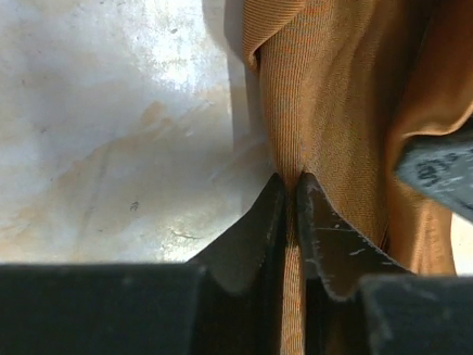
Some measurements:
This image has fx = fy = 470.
gap fingertips the napkin at (346,27): 5.2 centimeters.
